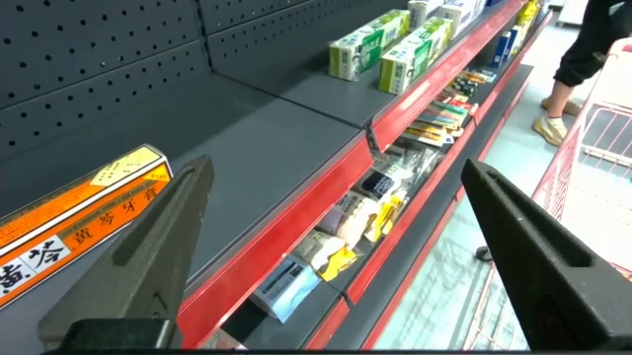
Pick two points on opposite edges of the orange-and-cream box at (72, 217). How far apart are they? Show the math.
True size ~ 5.6 cm
Edges: (55, 191), (93, 247)
Apparent size = sqrt((93 - 55)**2 + (247 - 191)**2) = 68 px
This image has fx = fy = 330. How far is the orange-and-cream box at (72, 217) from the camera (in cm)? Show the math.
Depth = focal length * true size / apparent size = 330 * 5.6 / 68 = 27.2 cm
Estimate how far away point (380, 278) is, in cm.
113.7
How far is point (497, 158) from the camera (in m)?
1.805
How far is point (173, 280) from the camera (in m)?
0.096
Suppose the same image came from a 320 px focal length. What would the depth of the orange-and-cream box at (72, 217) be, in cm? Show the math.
Depth = focal length * true size / apparent size = 320 * 5.6 / 68 = 26.4 cm
